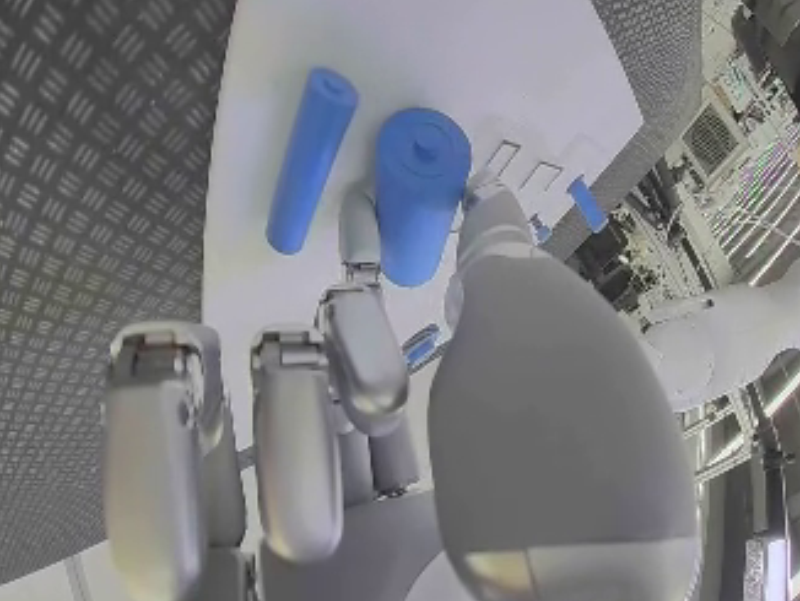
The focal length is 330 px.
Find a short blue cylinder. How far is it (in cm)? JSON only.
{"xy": [330, 101], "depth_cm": 7.5}
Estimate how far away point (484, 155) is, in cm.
16.2
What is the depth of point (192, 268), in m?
0.107
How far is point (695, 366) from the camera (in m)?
0.303
